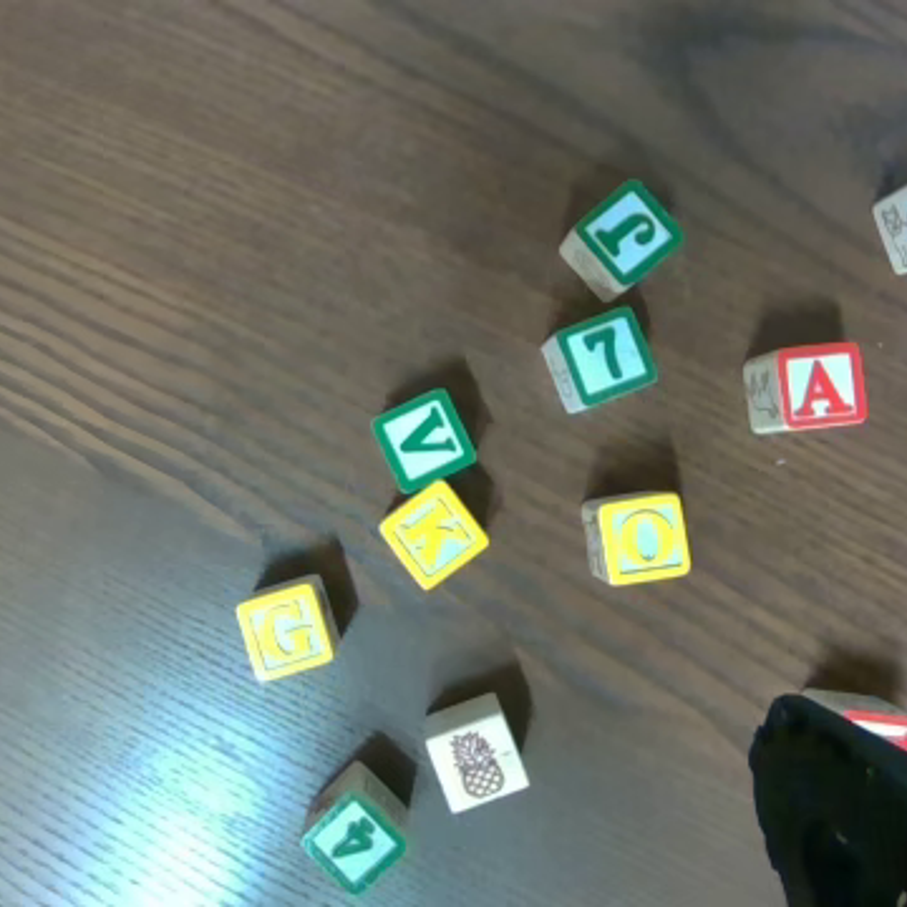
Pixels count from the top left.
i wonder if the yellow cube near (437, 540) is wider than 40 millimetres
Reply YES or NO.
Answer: NO
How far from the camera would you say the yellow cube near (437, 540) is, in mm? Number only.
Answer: 299
